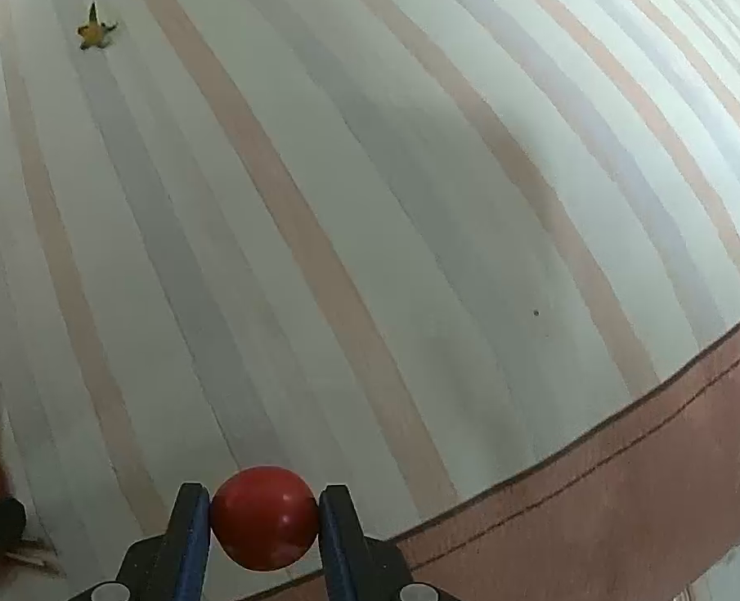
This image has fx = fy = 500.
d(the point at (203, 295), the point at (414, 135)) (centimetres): 9.5
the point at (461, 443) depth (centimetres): 15.0
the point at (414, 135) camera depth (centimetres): 17.9
